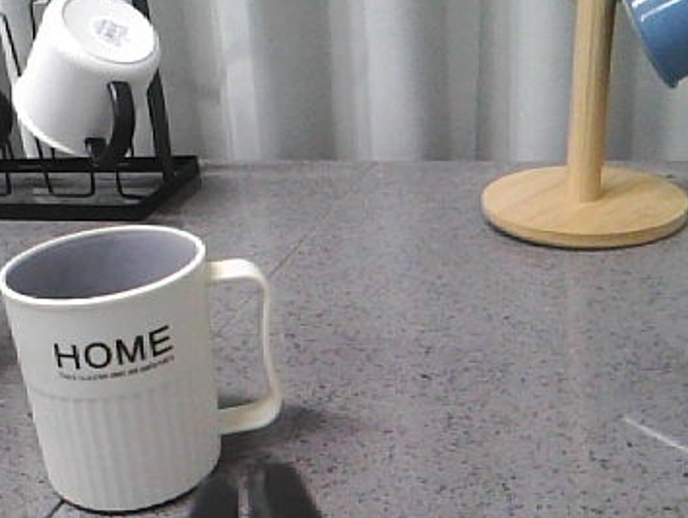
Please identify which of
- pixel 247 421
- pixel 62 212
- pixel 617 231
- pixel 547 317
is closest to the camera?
pixel 247 421

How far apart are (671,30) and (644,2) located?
23 millimetres

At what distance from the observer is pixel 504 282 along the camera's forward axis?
1.883 ft

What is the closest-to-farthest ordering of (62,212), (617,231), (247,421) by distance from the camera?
(247,421), (617,231), (62,212)

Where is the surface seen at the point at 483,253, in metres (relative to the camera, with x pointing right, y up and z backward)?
(0.087, 0.003, -0.617)

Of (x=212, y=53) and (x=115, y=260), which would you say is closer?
(x=115, y=260)

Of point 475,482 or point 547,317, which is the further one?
point 547,317

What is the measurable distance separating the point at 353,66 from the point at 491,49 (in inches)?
4.58

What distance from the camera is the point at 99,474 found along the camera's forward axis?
0.37m

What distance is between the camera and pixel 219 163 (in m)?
0.85

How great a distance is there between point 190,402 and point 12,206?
42.3 centimetres

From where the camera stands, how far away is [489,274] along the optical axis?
1.917ft

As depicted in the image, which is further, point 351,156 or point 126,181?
point 351,156

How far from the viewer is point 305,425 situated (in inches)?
17.25

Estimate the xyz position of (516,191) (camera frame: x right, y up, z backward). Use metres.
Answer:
(0.118, 0.047, -0.683)

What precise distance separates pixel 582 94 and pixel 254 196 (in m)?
0.26

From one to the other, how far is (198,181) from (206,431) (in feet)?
1.44

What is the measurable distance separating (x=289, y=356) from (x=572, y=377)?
0.14 m

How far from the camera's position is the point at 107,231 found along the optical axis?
0.40 metres

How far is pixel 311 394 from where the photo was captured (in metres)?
0.46

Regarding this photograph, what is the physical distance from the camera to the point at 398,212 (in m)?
0.70

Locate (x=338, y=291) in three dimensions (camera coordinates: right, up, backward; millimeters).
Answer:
(-4, -20, -574)

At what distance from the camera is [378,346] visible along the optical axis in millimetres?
507
